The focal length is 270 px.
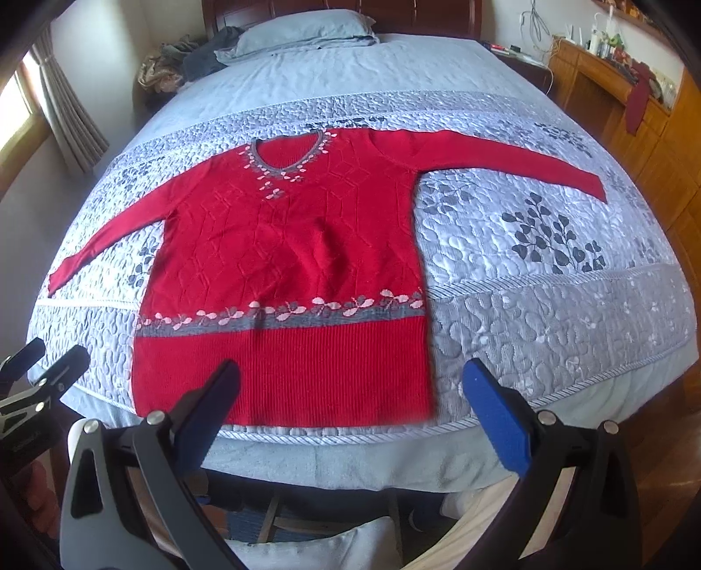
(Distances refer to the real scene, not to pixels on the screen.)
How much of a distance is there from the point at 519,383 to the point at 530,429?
0.763ft

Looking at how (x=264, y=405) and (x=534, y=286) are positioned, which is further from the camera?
(x=534, y=286)

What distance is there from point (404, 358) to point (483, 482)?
0.177 m

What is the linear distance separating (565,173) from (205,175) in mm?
757

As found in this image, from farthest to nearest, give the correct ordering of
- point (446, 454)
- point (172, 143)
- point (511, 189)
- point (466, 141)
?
1. point (172, 143)
2. point (466, 141)
3. point (511, 189)
4. point (446, 454)

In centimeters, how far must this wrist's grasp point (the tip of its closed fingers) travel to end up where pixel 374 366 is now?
14.6

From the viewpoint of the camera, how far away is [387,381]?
259 mm

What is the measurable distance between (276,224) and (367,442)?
0.308 metres

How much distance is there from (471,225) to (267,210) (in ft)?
0.999

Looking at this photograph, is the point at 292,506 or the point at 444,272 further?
the point at 292,506

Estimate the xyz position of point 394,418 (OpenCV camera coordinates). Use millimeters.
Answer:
(43, 130, 243)

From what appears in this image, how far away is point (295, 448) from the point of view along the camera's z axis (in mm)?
242

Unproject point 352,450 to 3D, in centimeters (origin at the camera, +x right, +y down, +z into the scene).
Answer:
(0.1, 16.5, 23.8)

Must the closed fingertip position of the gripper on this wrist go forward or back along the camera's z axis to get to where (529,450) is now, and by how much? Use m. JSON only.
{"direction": "back", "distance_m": 0.074}

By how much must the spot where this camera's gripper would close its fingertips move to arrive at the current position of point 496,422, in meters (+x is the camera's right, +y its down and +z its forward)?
(0.050, 0.011, -0.052)

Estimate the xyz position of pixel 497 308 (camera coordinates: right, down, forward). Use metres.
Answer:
(0.172, 0.025, 0.284)

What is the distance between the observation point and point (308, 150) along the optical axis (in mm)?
491

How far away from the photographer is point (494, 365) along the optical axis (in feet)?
0.848

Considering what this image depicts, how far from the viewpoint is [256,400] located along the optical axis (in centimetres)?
25.6

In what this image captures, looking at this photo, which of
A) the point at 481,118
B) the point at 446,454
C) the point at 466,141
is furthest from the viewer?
the point at 481,118

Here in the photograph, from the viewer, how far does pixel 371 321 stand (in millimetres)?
287

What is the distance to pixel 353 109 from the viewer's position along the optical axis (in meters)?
0.578

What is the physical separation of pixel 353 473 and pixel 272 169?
506 mm

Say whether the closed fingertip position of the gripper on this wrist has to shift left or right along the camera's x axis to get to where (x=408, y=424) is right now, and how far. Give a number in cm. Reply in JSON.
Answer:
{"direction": "right", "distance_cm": 5.5}

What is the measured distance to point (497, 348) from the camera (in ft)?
0.871

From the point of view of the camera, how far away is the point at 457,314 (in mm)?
287
